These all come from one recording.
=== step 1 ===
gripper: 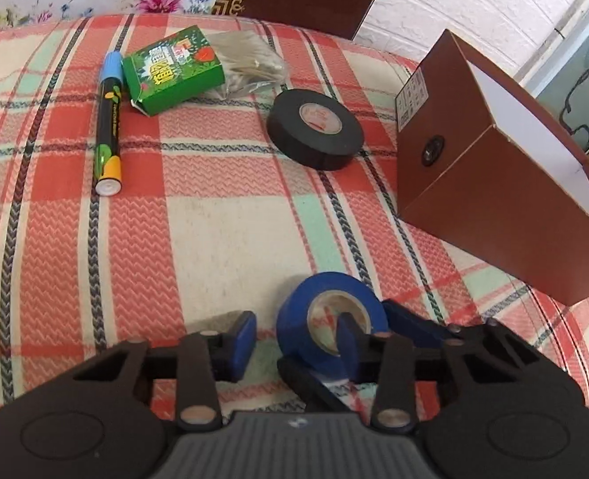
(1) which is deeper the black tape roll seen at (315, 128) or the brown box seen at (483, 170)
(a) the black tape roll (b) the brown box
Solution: (a) the black tape roll
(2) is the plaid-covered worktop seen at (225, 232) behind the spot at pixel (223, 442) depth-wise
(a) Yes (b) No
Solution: (a) Yes
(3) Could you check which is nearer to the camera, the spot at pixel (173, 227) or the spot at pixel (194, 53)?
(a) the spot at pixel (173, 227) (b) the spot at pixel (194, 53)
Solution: (a) the spot at pixel (173, 227)
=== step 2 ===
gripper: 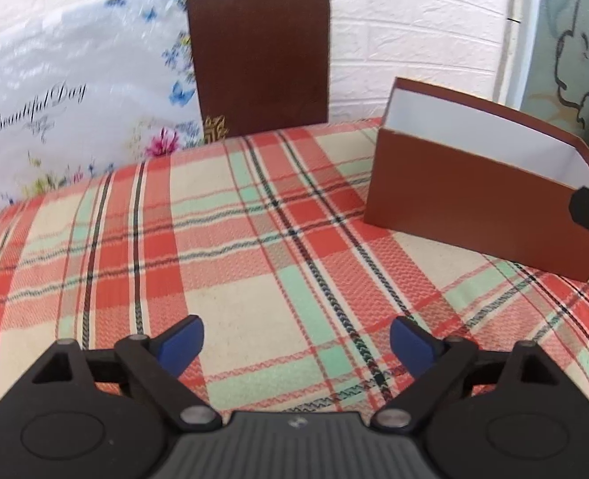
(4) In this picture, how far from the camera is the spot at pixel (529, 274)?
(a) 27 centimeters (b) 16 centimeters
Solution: (a) 27 centimeters
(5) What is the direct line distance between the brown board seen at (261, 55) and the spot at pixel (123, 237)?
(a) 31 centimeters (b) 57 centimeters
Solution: (a) 31 centimeters
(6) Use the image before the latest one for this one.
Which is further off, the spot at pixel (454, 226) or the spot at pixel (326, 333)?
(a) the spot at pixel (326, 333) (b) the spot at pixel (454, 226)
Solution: (b) the spot at pixel (454, 226)
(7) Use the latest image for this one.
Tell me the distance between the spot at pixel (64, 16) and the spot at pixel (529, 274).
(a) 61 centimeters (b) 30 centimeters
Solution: (a) 61 centimeters
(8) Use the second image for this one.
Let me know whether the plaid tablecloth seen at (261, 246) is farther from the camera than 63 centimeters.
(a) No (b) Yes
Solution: (a) No
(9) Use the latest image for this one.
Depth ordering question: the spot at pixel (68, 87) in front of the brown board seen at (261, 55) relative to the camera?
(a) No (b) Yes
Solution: (b) Yes
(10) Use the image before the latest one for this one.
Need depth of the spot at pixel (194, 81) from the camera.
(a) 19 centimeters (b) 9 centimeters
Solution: (a) 19 centimeters
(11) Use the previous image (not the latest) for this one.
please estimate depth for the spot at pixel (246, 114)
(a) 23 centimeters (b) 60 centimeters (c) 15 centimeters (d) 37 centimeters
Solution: (a) 23 centimeters
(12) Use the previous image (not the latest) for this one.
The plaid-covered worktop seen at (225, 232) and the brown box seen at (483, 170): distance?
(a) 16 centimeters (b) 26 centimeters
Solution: (a) 16 centimeters
